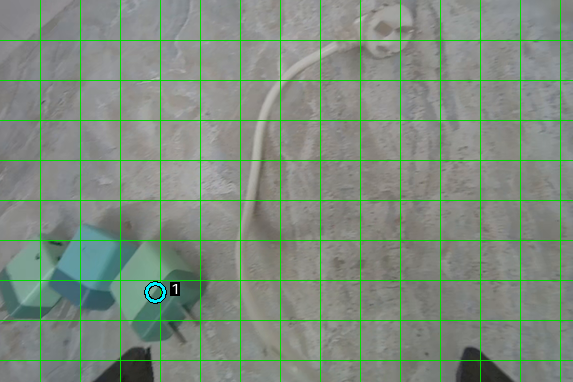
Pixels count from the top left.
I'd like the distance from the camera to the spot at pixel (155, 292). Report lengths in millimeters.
~203 mm

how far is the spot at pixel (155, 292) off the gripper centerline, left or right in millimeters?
83 mm left

